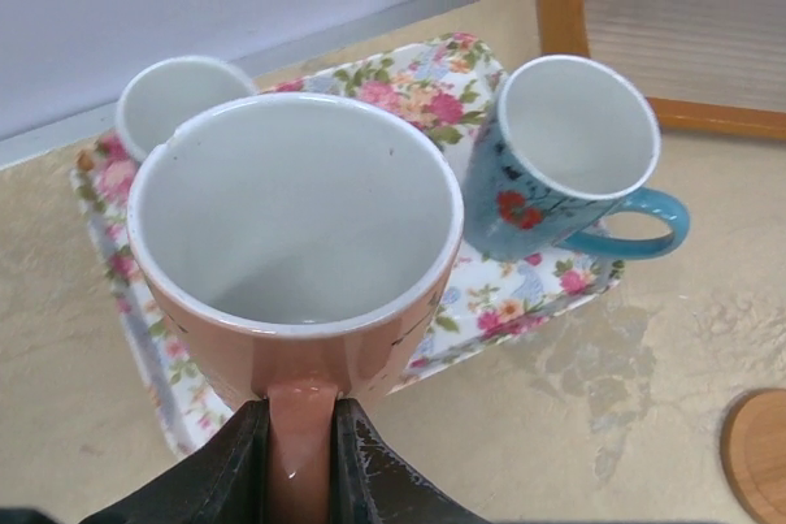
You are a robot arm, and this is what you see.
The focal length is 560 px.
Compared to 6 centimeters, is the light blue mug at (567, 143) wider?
Yes
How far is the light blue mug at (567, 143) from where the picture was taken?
About 31.3 centimeters
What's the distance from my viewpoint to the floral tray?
About 39.6 centimeters
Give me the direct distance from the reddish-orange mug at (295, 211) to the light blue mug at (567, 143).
About 20.7 centimeters
